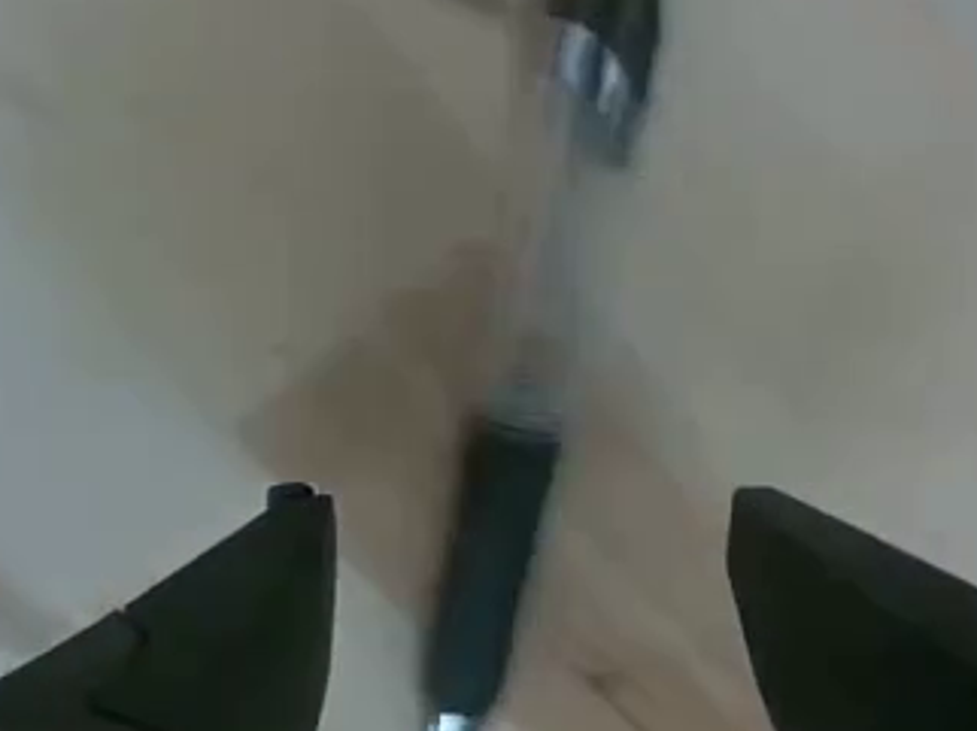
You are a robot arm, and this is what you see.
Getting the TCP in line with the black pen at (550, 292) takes 0.1 inches to the right and 0.9 inches up.
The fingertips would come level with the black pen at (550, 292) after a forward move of 0.5 inches.
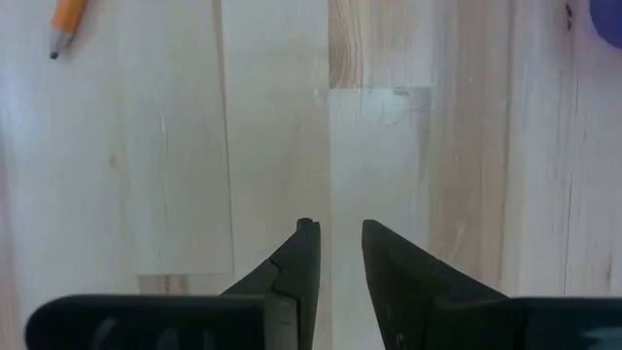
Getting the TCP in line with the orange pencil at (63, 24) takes 4.3 inches to the left and 2.7 inches up.
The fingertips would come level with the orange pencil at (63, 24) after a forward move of 1.6 inches.
